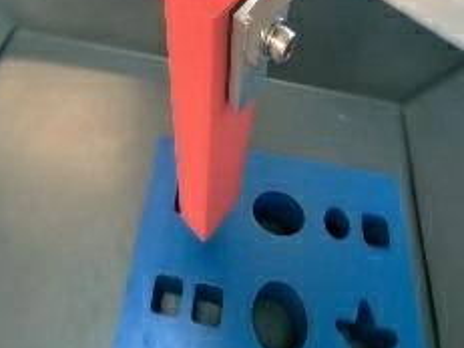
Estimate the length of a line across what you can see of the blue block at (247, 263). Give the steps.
True size ≈ 22.8 cm
Edges: (133, 263), (410, 263)
Size in pixels = 410 − 133 = 277 px
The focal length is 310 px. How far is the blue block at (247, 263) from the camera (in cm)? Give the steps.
Distance = focal length × true size / size in pixels = 310 × 22.8 / 277 = 25.5 cm
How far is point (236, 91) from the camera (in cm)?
13.3
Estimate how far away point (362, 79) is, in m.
0.382
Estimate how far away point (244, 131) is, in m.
0.176
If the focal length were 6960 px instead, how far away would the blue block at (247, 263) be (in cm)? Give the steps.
Distance = focal length × true size / size in pixels = 6960 × 22.8 / 277 = 572.9 cm
